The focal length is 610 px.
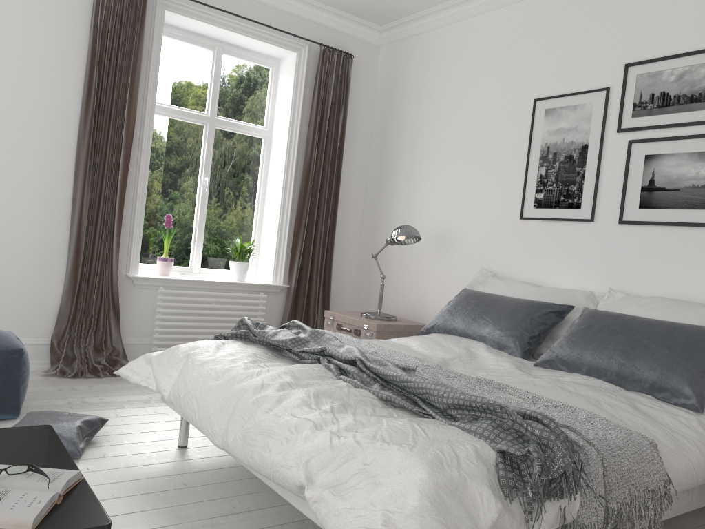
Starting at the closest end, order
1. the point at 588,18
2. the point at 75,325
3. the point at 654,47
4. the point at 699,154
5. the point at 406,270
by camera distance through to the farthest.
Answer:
the point at 699,154 < the point at 654,47 < the point at 588,18 < the point at 75,325 < the point at 406,270

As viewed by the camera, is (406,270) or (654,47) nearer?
(654,47)

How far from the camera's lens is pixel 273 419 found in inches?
79.1

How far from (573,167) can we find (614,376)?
60.5 inches

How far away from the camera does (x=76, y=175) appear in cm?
411

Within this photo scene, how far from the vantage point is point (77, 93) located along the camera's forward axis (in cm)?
410

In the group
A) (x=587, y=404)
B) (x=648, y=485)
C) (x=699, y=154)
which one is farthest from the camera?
(x=699, y=154)

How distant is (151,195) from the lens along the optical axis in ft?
15.8

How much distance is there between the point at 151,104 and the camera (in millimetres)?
4410

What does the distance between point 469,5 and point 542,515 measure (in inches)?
158

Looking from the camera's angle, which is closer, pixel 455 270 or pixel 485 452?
pixel 485 452

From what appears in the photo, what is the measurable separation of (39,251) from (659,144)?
3.88 m

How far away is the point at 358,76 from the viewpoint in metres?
5.42

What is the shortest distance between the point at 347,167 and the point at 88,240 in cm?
227

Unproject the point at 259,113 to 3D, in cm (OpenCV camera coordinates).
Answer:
(-80, -130, 528)

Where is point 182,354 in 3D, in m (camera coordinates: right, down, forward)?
(-0.78, 0.41, 2.81)

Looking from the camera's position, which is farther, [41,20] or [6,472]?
[41,20]

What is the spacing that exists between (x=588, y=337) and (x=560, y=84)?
5.97ft

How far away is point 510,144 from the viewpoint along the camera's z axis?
13.9 feet

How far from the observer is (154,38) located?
4353mm

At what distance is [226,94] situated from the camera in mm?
5090

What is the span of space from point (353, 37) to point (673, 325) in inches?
146

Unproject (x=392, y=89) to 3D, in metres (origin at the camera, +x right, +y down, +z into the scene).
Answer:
(0.35, -1.54, 5.36)
